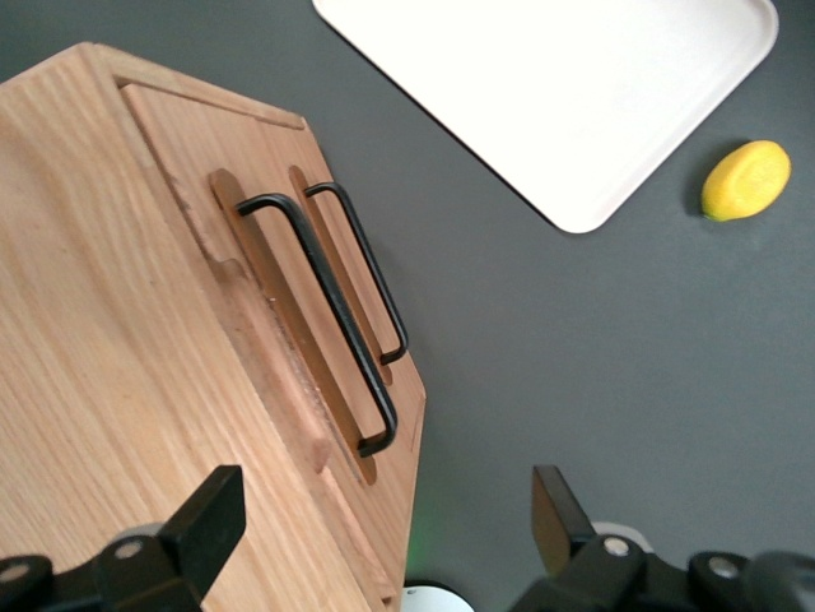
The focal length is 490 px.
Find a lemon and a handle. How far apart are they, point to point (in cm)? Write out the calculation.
Lemon: at (748, 179), depth ≈ 45.3 cm
Handle: at (372, 445), depth ≈ 30.0 cm
Offset in the image plane ≈ 39.4 cm
Depth offset = 45.3 - 30.0 = 15.3 cm
Total distance = √(offset in the image plane² + depth offset²) = √(39.4² + 15.3²) = 42.3 cm
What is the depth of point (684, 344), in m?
0.54
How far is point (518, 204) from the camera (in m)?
0.52
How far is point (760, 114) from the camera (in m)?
0.47
